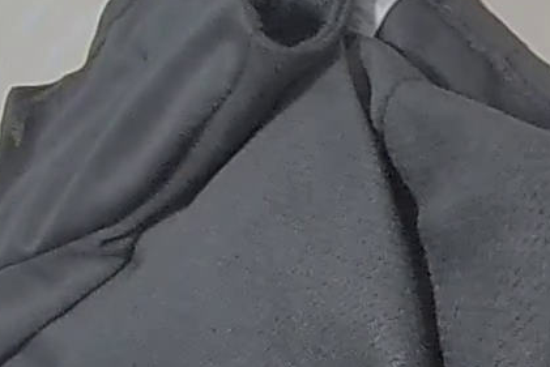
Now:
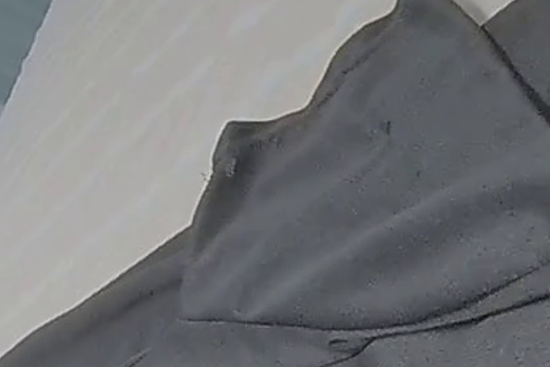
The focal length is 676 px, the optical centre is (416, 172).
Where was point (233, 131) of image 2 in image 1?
[15, 96]
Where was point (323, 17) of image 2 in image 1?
out of view
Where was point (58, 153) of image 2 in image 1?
out of view
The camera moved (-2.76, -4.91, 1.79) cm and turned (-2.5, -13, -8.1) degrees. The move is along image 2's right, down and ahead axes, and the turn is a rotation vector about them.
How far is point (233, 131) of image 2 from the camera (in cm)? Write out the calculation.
Same point in image 1: (15, 96)
Lens distortion: too large to triangulate
Estimated depth: about 29.0 cm
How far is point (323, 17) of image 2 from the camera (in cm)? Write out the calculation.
Same point in image 1: out of view, so can't triangulate
Estimated depth: about 32.4 cm
